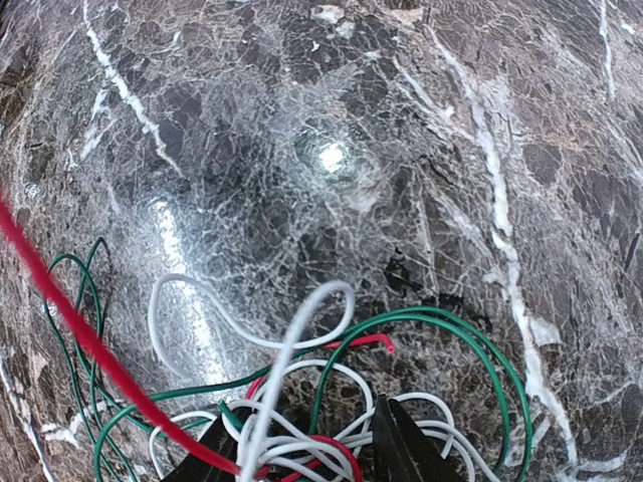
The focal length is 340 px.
Is the spot at pixel (76, 77) or the spot at pixel (543, 366) the nearer one? Return JSON. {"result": "spot at pixel (543, 366)"}
Kindly provide the distance between the spot at pixel (570, 363) and the spot at pixel (324, 413). In cm, please. Return JSON. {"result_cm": 8.4}
How far does the spot at pixel (550, 136) lie from the point of view of this shot in cm? Return JSON. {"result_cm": 10.3}
Kindly provide the distance between the spot at pixel (543, 366) and the spot at pixel (319, 138). In cm, please. Return JSON. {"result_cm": 11.0}
Depth to the spot at pixel (456, 427), please. In cm, please. Return JSON. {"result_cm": 9.2}
How far apart are the spot at pixel (550, 136) and the spot at pixel (456, 427) in real space, point to point in cm? Return JSON. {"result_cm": 10.7}
Check whether the distance from the camera to the spot at pixel (570, 363) exceeds 20 centimeters. Return JSON. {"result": false}
